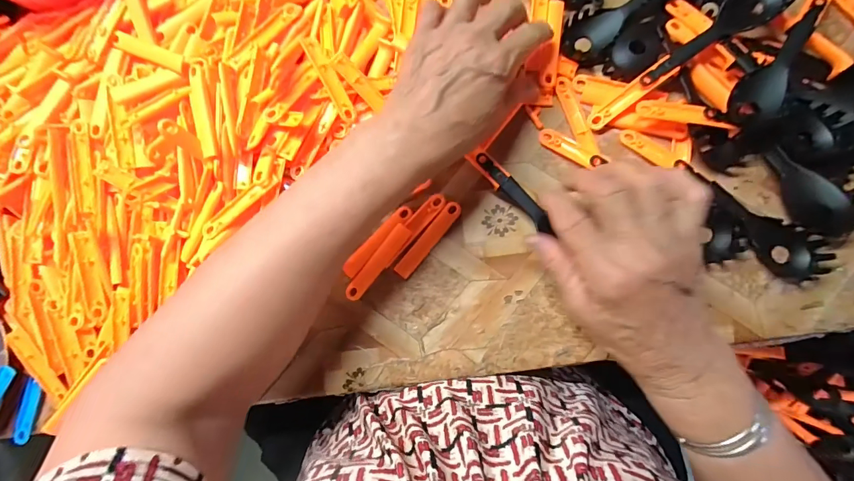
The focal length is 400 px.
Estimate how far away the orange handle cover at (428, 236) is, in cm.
33.3
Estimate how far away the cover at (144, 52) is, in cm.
32.3
